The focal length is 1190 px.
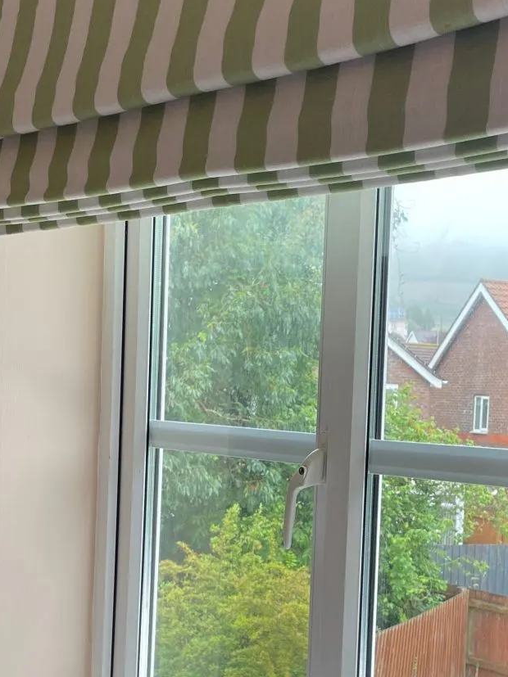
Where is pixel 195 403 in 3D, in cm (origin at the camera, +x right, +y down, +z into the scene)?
(-9, 10, 187)

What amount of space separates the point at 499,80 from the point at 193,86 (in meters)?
0.45

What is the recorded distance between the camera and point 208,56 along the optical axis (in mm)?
1406

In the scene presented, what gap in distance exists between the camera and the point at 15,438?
197 centimetres

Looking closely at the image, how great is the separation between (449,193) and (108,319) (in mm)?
766

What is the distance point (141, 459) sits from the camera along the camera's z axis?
6.44ft

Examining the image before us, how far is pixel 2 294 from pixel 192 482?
43 cm

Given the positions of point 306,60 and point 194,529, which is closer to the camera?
point 306,60

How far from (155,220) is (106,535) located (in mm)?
531

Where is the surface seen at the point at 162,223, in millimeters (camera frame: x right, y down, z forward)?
(-144, -183, 1966)

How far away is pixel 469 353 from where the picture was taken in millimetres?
1419

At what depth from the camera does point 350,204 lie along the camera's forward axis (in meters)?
1.59

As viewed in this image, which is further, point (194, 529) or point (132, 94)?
point (194, 529)

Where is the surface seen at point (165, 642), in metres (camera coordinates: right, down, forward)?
(-0.14, 0.49, 1.90)

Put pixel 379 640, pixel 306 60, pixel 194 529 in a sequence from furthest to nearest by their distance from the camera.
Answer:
pixel 194 529, pixel 379 640, pixel 306 60

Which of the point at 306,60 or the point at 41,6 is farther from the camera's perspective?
the point at 41,6

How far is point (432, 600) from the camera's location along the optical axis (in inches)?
56.6

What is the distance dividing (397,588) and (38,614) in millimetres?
740

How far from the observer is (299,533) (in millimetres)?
1649

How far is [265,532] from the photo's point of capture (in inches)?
66.9

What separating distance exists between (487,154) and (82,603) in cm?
120

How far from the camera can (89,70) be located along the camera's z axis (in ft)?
5.30

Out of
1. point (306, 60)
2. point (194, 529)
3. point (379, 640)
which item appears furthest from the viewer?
point (194, 529)
